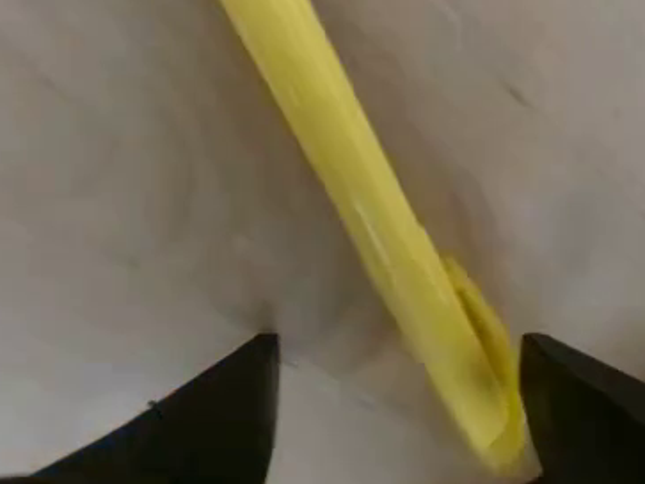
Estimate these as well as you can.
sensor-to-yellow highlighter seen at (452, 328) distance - 9.1 cm
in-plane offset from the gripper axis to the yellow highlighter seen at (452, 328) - 0.7 cm right / 1.3 cm up
